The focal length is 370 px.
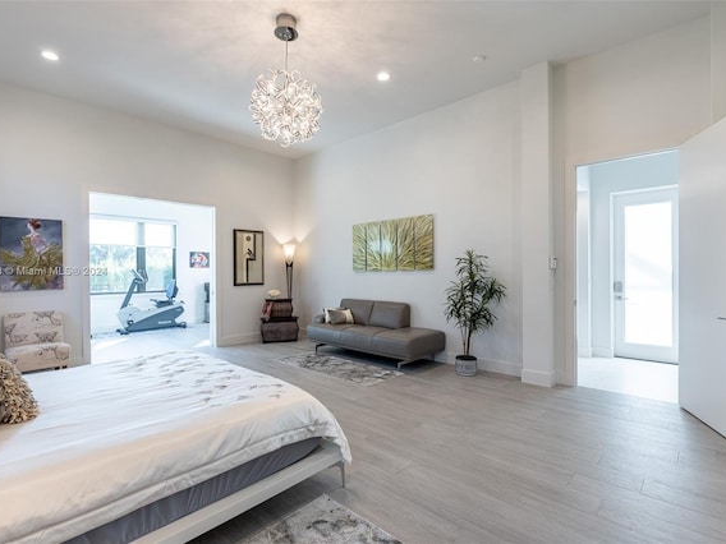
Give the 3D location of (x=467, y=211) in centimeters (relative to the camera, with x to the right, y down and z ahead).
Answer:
(139, -82, 501)

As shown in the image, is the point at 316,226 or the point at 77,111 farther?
the point at 316,226

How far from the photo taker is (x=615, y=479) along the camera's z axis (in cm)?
231

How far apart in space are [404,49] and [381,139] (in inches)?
87.5

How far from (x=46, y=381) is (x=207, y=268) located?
8.06m

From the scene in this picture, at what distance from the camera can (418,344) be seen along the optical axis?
4796mm

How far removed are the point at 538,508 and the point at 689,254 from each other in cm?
274

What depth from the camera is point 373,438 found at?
2.87 meters

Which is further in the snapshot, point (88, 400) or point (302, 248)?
point (302, 248)

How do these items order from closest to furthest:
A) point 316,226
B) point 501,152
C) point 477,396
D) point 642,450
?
point 642,450
point 477,396
point 501,152
point 316,226

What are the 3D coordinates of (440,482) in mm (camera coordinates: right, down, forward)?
(471, 1291, 2281)

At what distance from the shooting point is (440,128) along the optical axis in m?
5.24

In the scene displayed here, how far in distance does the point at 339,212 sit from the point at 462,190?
7.90 feet

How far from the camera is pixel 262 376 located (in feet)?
8.28

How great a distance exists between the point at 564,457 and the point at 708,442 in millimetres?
1171

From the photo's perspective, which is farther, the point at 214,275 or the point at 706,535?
the point at 214,275

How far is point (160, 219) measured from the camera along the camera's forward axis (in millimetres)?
9236

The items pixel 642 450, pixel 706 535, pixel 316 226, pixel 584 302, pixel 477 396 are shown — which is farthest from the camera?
pixel 316 226

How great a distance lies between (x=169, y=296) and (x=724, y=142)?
32.5 feet

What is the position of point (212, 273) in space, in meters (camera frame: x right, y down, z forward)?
(-2.60, 0.03, 6.30)

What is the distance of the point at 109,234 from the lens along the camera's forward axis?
336 inches

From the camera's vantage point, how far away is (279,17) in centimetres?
317

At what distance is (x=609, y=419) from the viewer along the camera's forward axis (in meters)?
3.23
